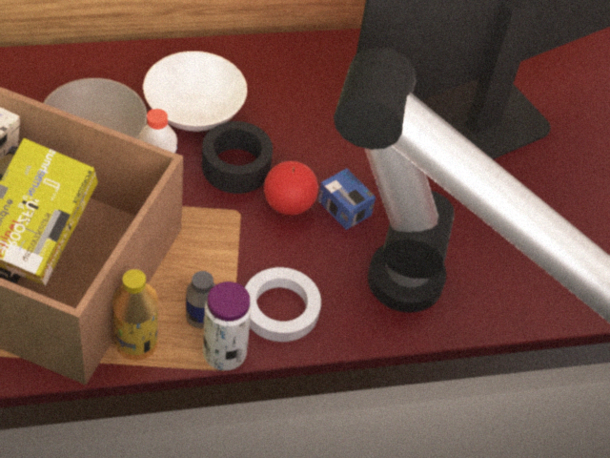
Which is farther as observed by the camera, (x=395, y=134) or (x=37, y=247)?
(x=37, y=247)

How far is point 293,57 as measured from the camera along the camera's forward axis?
2011 millimetres

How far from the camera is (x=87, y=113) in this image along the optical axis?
6.167 ft

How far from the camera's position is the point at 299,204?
175.0 centimetres

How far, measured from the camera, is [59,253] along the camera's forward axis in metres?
1.579

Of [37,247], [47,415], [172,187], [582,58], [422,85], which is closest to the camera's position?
[37,247]

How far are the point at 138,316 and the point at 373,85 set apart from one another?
17.19 inches

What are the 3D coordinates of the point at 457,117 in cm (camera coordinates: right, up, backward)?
(25.9, 18.8, -194.7)

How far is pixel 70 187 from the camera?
1560 millimetres

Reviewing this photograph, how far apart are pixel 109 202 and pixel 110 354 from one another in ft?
0.869

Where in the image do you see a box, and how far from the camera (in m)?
(40, 208), 1.548 m

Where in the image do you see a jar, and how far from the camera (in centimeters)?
[226, 325], 151.9 centimeters

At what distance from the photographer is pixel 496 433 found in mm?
1172

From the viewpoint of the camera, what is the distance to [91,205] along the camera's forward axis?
5.796ft

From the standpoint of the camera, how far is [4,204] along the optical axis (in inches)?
60.83

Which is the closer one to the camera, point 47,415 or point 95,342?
point 95,342

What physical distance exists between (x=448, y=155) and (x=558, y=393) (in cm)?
40.6

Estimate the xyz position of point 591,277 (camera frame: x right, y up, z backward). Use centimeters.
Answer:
(36.2, -6.1, -145.2)

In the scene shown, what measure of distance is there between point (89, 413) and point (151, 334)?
3.108 feet
